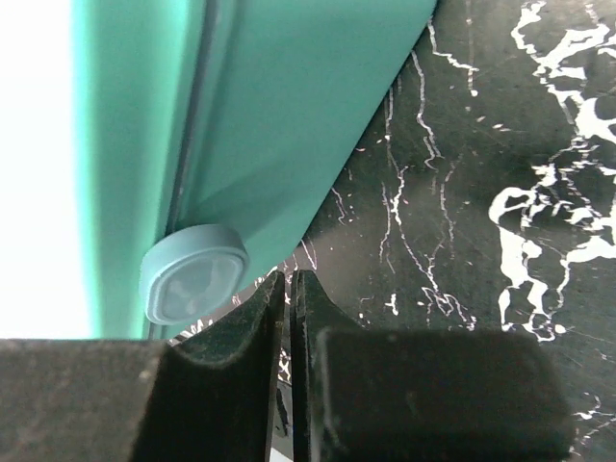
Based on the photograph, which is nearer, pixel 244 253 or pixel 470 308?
pixel 244 253

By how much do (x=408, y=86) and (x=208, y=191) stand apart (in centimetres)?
11.5

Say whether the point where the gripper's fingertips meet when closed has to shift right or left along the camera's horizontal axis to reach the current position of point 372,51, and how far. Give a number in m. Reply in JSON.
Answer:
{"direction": "right", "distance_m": 0.033}

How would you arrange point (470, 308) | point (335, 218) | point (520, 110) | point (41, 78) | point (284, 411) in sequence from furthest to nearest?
point (284, 411) → point (335, 218) → point (470, 308) → point (520, 110) → point (41, 78)

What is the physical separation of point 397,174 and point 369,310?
0.10 meters

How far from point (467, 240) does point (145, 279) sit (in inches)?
6.03

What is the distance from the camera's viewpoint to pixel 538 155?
0.520ft

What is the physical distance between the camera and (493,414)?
30mm

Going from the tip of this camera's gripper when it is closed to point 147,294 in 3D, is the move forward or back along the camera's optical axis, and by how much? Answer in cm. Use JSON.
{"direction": "back", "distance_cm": 3.0}

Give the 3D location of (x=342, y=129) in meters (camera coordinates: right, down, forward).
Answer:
(0.016, -0.049, 0.178)

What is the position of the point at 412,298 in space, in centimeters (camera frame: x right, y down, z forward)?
(6.3, 3.9, 23.1)

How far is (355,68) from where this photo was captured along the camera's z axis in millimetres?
146

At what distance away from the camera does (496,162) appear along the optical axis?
0.558ft

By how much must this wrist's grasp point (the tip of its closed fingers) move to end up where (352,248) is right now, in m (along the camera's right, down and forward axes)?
(0.037, -0.008, 0.096)

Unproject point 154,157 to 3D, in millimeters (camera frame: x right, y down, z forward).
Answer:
(-38, -19, 93)

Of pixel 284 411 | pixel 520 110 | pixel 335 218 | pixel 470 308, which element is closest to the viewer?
pixel 520 110

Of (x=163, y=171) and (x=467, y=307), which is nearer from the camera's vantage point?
(x=163, y=171)

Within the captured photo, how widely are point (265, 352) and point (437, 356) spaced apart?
7.1cm

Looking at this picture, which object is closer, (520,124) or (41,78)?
(41,78)

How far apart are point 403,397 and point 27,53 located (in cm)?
9.1

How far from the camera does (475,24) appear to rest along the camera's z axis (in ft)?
0.50

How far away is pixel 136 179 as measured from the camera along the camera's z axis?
9.5 cm

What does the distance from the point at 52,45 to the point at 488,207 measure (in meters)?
0.17

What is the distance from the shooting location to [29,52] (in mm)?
73

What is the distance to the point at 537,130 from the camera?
15.5 cm

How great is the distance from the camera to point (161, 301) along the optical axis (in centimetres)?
12.4

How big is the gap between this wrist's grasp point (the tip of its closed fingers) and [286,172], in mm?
45
